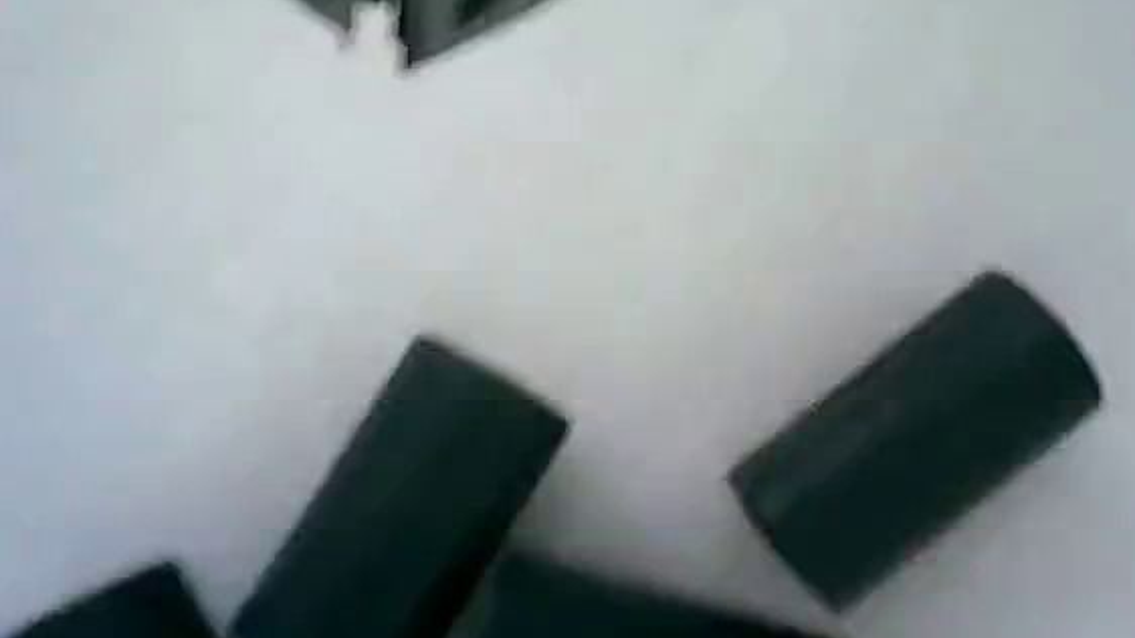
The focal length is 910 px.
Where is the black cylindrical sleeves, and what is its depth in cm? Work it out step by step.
Location: (404, 527)
Endpoints: (324, 481), (479, 580)
Span in pixels = √((479 − 324)² + (580 − 481)²) = 184 px
Real span ≈ 3.8 cm
Distance = focal length × real span / span in pixels = 910 × 3.8 / 184 = 18.8 cm
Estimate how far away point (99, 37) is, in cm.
21.0
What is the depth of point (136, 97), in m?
0.21
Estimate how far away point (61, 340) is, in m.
0.21
